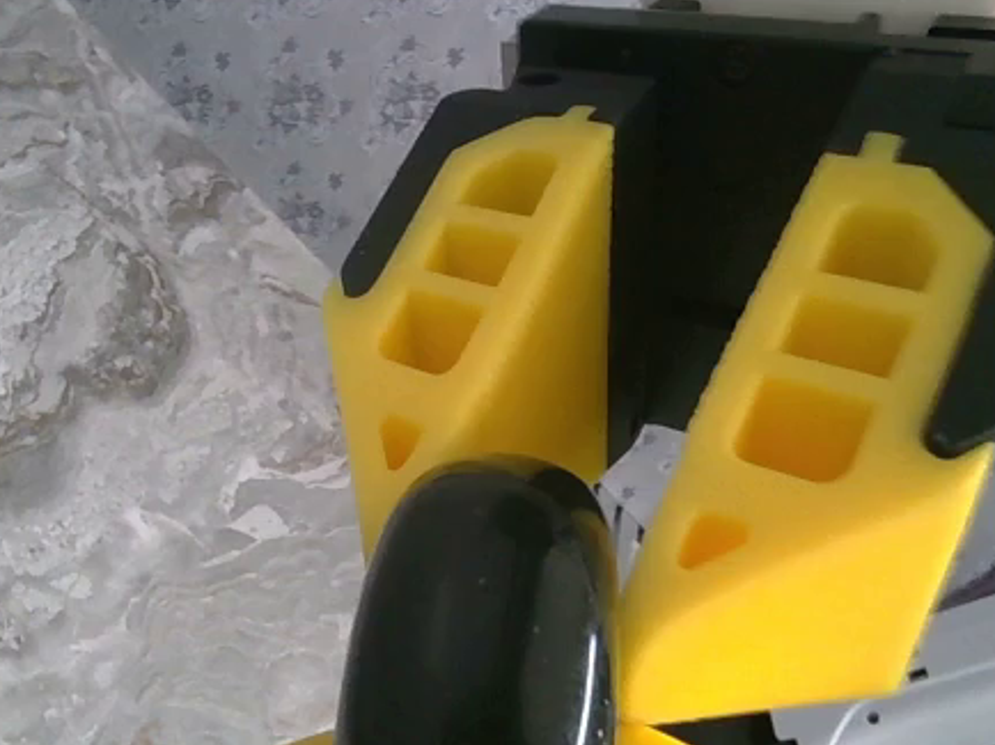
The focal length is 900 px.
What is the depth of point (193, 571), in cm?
41.4
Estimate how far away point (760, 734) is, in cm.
41.0
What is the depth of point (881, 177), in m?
0.096
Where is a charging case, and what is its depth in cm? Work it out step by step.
Pixel: (471, 741)
Edges: (338, 722), (613, 731)
Apparent span = √((613 - 338)² + (731 - 722)²) = 275 px
Physical span ≈ 1.9 cm
Depth = focal length × physical span / apparent span = 900 × 1.9 / 275 = 6.2 cm
